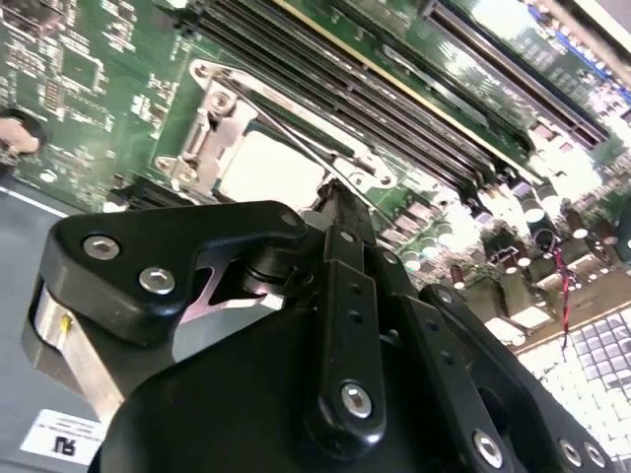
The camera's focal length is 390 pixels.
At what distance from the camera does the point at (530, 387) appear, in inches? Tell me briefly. From the viewpoint of this photo, the point at (530, 387) is 3.7in away.
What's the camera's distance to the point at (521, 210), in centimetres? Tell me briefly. The point at (521, 210) lies at roughly 19.4cm from the camera.
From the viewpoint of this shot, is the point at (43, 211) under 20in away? Yes
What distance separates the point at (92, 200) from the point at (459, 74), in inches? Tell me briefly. Between the point at (92, 200) and the point at (459, 74), the distance is 7.9in.
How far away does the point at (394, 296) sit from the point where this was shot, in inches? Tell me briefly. The point at (394, 296) lies at roughly 4.1in from the camera.
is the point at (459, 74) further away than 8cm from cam Yes
